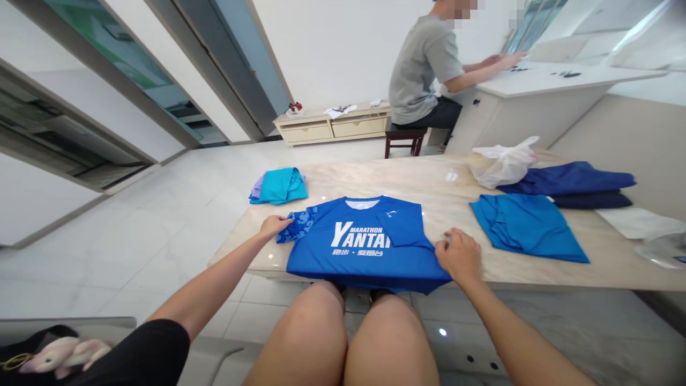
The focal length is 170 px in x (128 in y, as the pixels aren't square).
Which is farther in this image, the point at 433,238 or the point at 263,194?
the point at 263,194

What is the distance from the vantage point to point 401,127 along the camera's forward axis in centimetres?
117.6

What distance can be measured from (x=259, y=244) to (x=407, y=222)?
1.465 feet

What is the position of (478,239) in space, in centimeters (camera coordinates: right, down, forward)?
(39.5, 17.4, 47.7)

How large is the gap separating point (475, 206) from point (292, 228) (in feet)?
2.115

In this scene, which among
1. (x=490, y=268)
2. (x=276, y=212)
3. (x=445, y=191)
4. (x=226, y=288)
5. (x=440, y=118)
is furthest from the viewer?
(x=440, y=118)

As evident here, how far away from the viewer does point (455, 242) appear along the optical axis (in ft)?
1.416

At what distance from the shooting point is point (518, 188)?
561 mm

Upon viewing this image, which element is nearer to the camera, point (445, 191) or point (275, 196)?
point (445, 191)

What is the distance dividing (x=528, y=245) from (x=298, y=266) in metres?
0.615

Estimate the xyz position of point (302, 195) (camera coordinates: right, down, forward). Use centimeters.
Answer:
(-16.5, 0.9, 72.9)

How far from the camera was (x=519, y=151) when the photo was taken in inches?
21.15

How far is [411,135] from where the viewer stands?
3.951 ft

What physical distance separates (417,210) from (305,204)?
443 mm

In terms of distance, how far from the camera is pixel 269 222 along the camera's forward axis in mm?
523

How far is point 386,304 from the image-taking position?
28.6 cm

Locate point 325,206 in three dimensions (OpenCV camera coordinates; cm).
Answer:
(-6.0, 6.8, 66.9)

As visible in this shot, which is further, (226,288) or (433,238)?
(433,238)

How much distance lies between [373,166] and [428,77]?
2.280 ft

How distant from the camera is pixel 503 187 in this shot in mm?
596

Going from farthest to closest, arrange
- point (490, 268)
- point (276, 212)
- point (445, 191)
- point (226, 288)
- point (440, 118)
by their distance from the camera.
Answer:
point (440, 118) → point (276, 212) → point (445, 191) → point (490, 268) → point (226, 288)

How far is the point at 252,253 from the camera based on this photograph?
0.401 metres

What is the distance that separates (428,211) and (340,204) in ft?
1.042
